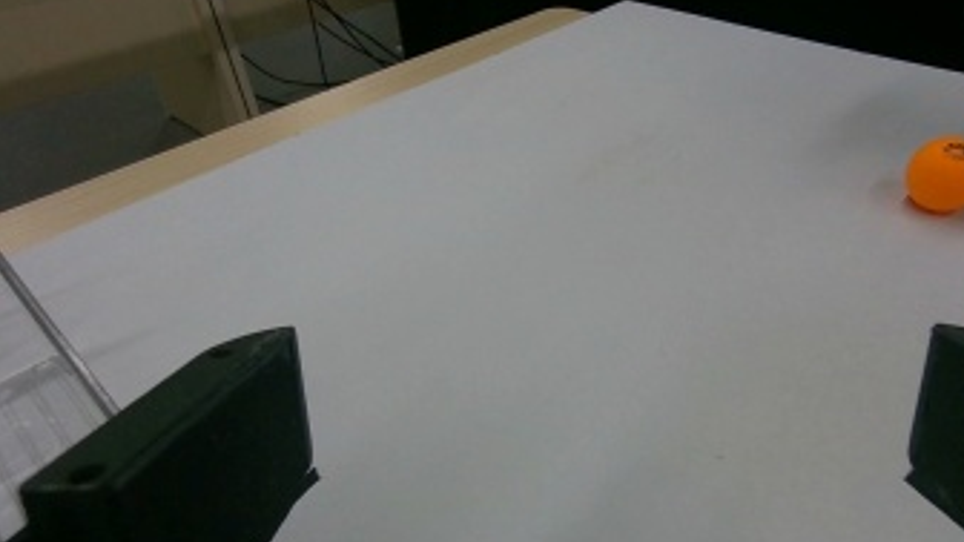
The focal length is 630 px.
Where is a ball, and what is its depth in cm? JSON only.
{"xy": [948, 173], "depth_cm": 34.4}
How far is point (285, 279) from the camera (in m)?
0.317
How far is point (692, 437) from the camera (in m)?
0.243
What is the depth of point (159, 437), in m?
0.061
